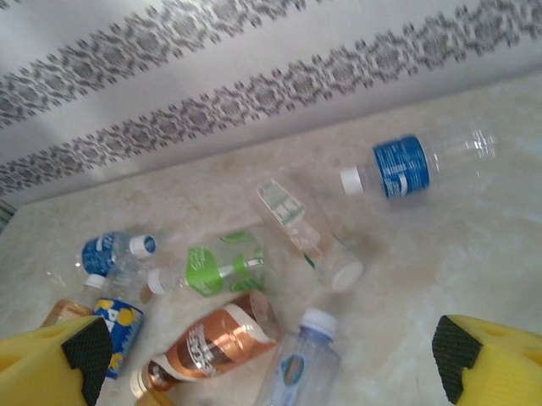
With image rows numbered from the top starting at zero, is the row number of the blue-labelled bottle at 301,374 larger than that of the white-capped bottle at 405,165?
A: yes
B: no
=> A
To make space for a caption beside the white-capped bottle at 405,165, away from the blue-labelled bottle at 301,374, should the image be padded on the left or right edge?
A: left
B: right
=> B
